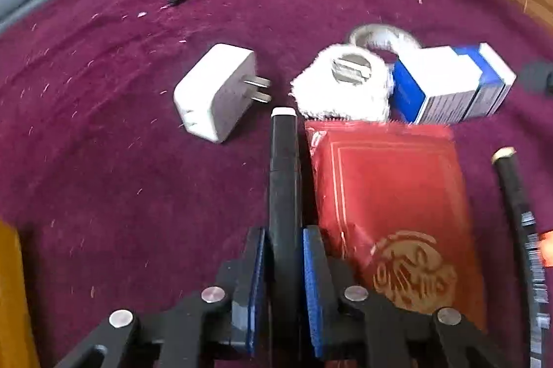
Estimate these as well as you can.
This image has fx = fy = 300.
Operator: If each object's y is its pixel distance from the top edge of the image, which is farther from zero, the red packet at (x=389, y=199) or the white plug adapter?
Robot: The red packet
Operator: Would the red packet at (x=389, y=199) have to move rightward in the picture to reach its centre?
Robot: No
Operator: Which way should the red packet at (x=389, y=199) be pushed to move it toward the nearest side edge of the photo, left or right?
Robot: Right
